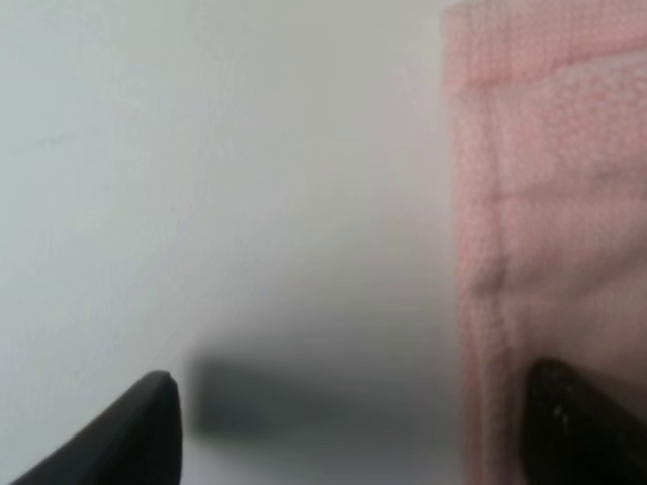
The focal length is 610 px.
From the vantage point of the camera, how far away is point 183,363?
11.7 cm

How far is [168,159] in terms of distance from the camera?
4.24 inches

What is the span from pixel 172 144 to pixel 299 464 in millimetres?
65

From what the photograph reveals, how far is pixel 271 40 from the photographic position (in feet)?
0.336

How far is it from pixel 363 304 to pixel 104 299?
0.157ft

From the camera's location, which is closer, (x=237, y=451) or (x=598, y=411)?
(x=598, y=411)

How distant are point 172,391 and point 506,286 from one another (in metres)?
0.060

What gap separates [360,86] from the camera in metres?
0.103

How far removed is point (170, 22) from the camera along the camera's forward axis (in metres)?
0.103

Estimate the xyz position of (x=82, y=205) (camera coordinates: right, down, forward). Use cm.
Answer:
(-4.3, -0.6, 11.1)

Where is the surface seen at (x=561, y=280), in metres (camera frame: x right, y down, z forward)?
(0.040, 0.007, 0.104)

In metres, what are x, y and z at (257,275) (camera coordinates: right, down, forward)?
(-0.012, 0.006, 0.112)

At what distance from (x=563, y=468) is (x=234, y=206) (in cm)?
6.8

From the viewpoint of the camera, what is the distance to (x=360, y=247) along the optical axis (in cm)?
10.9

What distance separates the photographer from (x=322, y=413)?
11.8cm

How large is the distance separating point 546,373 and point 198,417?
2.53 inches

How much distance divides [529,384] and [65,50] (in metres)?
0.097

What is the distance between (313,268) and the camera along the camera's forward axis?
4.35 inches

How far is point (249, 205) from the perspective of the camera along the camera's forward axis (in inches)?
4.28
